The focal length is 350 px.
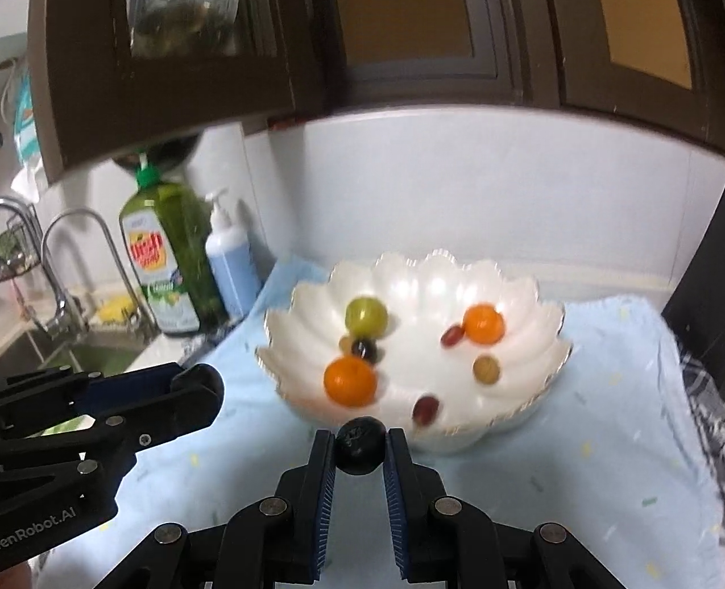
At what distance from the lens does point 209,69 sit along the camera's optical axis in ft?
0.825

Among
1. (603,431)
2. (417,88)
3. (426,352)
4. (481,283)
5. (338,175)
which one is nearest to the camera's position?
(603,431)

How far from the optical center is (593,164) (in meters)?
0.330

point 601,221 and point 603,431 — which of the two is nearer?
point 603,431

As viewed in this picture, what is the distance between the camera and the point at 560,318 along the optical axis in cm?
27.8

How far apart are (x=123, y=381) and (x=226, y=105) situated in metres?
0.266

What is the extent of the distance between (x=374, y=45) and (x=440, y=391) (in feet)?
1.656

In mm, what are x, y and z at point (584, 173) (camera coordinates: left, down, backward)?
(-260, -153, -339)

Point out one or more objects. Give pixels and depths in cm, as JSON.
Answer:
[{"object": "white scalloped ceramic bowl", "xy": [542, 318], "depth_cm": 30.4}]

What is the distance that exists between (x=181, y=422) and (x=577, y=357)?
358mm

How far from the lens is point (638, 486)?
0.580ft

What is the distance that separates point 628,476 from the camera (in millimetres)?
188

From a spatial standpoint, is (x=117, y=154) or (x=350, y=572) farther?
(x=117, y=154)

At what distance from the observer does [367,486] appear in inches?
9.04

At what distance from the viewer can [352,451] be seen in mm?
106

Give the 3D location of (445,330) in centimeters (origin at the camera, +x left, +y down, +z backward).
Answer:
(-9.3, 3.9, -38.4)

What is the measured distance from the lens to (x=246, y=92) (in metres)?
0.298

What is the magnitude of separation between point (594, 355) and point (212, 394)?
359 millimetres
